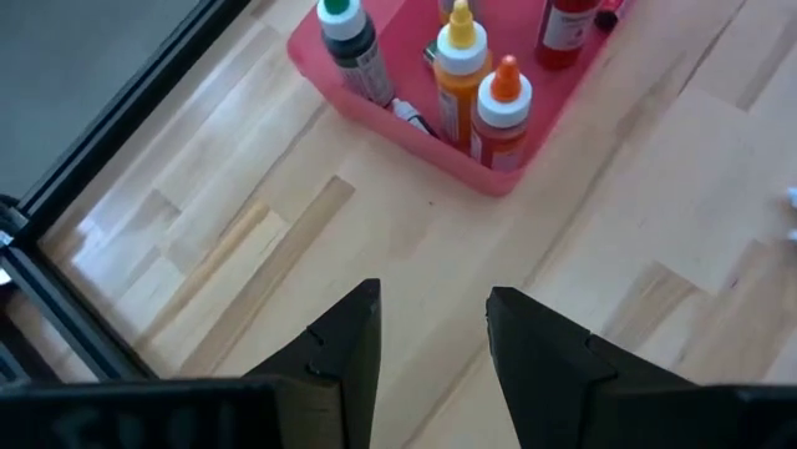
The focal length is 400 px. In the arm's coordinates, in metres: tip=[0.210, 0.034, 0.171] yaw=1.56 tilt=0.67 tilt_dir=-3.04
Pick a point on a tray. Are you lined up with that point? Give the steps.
Tray: at (499, 180)
Spot straight below the gripper: (441, 334)
Error right in the image ≈ 0.039 m
Error up in the image ≈ 0.088 m
Image right, in the arm's axes = (cos(yaw), sin(yaw)) = (cos(1.56), sin(1.56)) = (0.011, 1.000)
Image up, in the arm's axes = (-sin(yaw), cos(yaw)) = (-1.000, 0.011)
Move = error right × image right + error up × image up = 0.039 × (0.011, 1.000) + 0.088 × (-1.000, 0.011) = (-0.088, 0.040) m
New position = tip + move = (0.210, 0.034) + (-0.088, 0.040) = (0.122, 0.074) m
Distance to move = √((-0.088)² + 0.040²) = 0.097 m
Lined up (within 0.02 m)? 0.097 ≥ 0.02, so no
